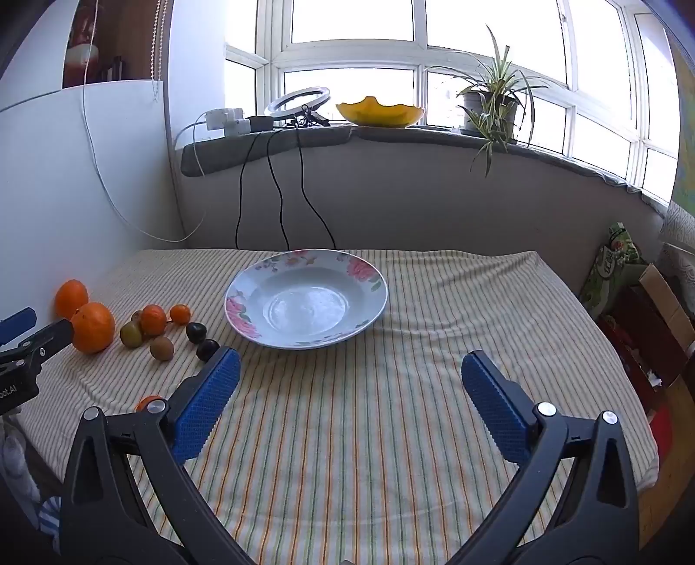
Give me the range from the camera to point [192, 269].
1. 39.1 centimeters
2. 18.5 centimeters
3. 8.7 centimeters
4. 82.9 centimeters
1
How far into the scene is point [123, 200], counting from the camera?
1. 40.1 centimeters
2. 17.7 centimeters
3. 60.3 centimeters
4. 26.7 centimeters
1
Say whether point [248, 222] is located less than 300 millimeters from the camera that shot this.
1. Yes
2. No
2
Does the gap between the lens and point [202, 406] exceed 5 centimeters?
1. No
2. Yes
2
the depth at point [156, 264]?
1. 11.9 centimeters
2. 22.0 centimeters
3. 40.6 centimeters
3
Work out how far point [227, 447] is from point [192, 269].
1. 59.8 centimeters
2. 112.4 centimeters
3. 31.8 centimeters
3
